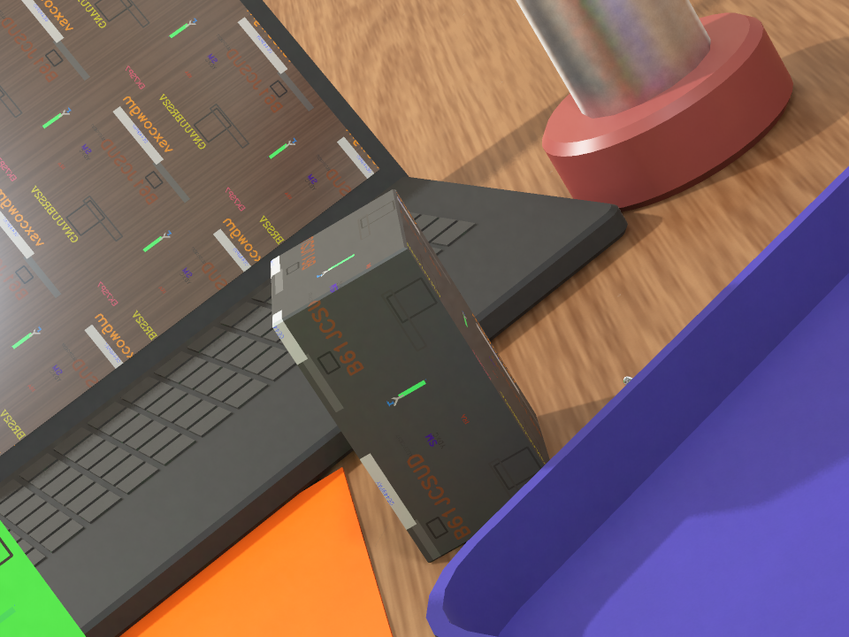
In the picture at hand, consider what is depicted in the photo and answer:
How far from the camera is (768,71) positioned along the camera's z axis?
92.7 cm

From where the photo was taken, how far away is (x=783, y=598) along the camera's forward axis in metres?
0.619

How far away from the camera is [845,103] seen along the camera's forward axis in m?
0.910

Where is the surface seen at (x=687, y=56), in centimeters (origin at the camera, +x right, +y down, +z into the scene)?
(10.6, -10.5, 92.7)

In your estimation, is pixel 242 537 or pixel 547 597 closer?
pixel 547 597

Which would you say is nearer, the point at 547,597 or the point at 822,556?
the point at 822,556

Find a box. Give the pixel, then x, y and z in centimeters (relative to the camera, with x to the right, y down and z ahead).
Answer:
[406, 372], at (-0.6, 1.7, 73.6)

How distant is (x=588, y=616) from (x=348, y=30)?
864 mm

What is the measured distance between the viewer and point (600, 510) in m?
0.711

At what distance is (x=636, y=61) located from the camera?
0.920m

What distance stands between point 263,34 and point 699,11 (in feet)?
0.692

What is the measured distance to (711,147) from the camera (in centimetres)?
91.2

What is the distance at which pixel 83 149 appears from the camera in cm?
107.5

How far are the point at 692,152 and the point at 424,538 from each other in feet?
0.767

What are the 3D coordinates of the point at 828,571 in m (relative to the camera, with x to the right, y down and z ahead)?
(0.108, 0.068, 0.619)

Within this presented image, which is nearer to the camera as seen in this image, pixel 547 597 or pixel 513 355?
pixel 547 597

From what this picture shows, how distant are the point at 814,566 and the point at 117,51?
22.17 inches

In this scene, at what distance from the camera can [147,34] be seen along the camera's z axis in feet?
3.590
